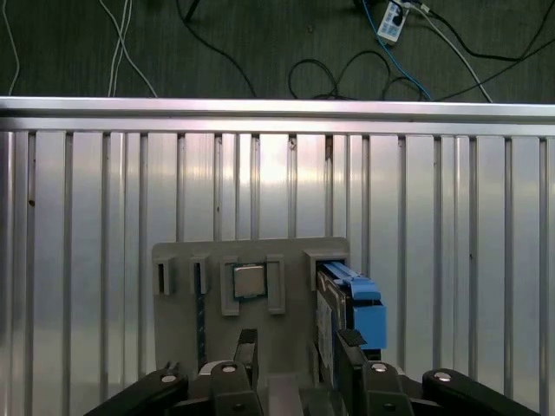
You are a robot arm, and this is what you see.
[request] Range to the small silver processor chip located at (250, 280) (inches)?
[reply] 13.8 inches.
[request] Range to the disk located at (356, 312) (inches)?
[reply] 8.2 inches.
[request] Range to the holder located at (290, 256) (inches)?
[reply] 14.2 inches.
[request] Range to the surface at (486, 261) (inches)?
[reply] 14.8 inches.
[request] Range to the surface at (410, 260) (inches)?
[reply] 14.7 inches.
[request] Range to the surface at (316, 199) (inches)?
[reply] 14.7 inches.
